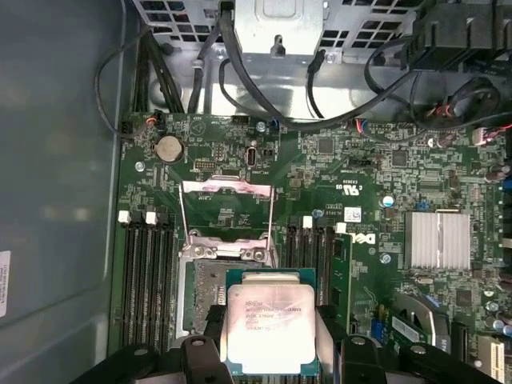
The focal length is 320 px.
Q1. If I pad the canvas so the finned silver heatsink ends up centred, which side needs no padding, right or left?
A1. left

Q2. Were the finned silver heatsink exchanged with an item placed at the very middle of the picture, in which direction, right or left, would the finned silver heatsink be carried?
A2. left

